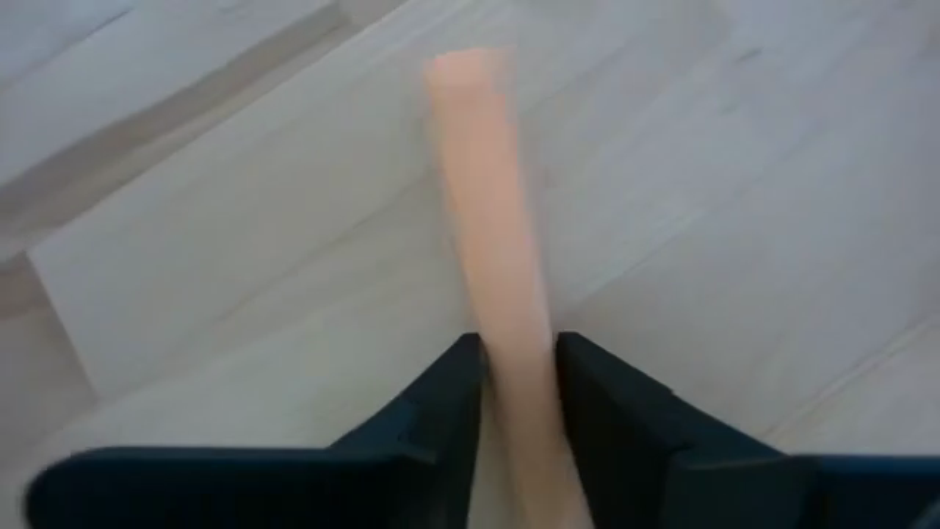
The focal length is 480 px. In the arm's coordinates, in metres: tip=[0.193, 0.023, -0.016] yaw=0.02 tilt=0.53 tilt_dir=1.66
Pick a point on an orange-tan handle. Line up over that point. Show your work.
Orange-tan handle: pixel (492, 234)
Spot straight below the gripper: (518, 352)
Gap right in the picture ~ -0.005 m
Gap up in the picture ~ 0.027 m
Picture right, in the arm's axes = (cos(yaw), sin(yaw)) = (cos(0.02), sin(0.02)) = (1.000, 0.020)
Picture up, in the arm's axes = (-sin(yaw), cos(yaw)) = (-0.020, 1.000)
Move = gap right * picture right + gap up * picture up = -0.005 * (1.000, 0.020) + 0.027 * (-0.020, 1.000) = (-0.006, 0.027) m
New position = tip + move = (0.193, 0.023) + (-0.006, 0.027) = (0.187, 0.050) m
Distance to move = sqrt((-0.006)**2 + 0.027**2) = 0.028 m
Lined up before moving (within 0.02 m)? 0.028 >= 0.02, so no
